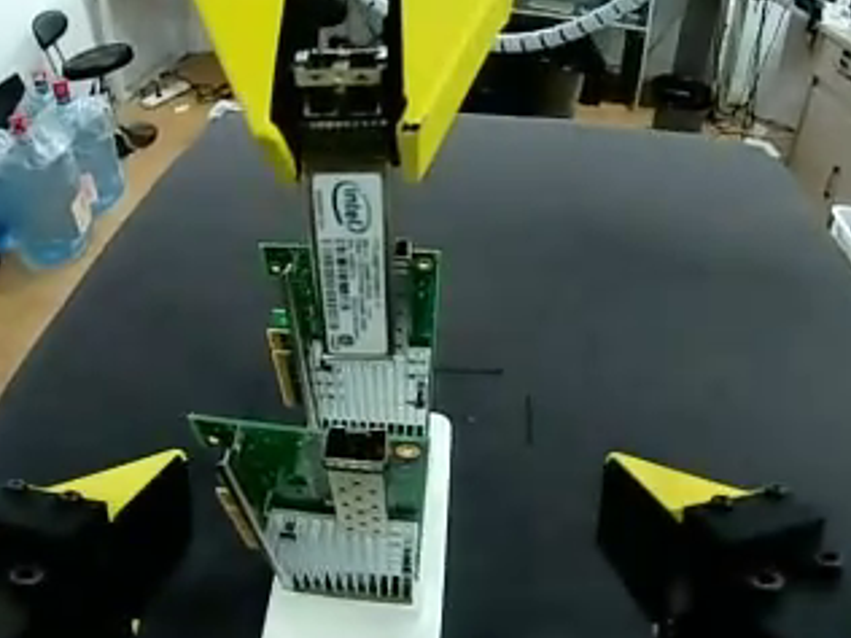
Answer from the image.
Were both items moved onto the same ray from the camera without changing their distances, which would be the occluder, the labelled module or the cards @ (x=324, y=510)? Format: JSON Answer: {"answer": "the labelled module"}
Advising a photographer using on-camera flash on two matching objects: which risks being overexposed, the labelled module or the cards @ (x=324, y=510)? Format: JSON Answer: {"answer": "the labelled module"}
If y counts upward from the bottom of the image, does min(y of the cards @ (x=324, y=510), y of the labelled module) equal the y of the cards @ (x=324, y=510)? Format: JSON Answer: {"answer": "yes"}
